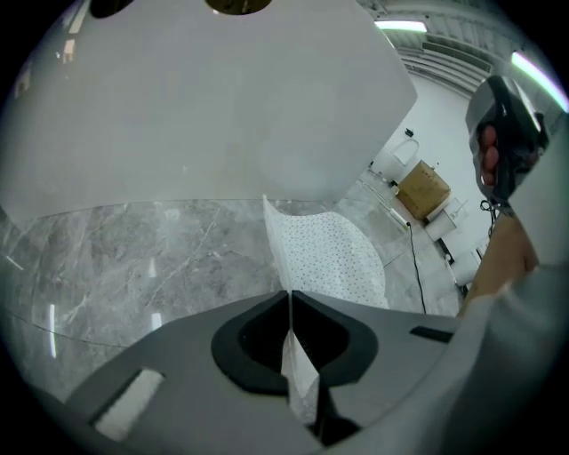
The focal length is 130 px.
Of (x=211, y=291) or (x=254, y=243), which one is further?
(x=254, y=243)

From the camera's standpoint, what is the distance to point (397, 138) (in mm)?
2013

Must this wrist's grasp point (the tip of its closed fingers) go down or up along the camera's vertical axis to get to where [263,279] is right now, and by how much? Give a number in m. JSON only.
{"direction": "down", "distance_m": 0.064}

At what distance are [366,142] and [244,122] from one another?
0.392 m

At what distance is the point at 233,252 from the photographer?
288 mm

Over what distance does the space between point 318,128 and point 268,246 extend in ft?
1.072

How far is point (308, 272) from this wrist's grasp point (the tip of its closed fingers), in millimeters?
235

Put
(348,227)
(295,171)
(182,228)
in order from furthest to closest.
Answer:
(348,227) → (295,171) → (182,228)

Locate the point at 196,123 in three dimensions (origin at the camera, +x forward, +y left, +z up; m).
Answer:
(0.189, 0.170, 0.195)

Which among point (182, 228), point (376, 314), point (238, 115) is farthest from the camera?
point (182, 228)

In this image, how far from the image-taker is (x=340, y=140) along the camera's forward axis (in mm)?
341

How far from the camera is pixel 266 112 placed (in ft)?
0.735

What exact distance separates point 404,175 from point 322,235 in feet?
9.833

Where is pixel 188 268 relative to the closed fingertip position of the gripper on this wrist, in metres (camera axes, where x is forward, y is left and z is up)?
(0.119, 0.206, -0.033)

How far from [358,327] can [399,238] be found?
0.983m

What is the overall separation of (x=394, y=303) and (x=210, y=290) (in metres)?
0.592

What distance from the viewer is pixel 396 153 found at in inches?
75.89

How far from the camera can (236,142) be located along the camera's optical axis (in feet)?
0.843

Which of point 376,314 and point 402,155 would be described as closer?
point 376,314

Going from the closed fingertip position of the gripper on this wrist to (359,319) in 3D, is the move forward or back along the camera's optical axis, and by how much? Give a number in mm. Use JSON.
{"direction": "back", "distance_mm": 50}

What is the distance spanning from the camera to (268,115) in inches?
9.14

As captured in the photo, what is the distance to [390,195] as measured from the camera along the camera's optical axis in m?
1.436

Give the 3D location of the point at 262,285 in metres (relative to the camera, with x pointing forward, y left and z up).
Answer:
(0.271, 0.052, -0.128)

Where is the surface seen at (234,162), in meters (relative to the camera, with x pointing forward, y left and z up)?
(0.293, 0.126, 0.153)

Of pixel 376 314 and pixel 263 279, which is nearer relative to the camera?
pixel 376 314

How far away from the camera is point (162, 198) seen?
27.6 cm

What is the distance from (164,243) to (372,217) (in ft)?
3.012
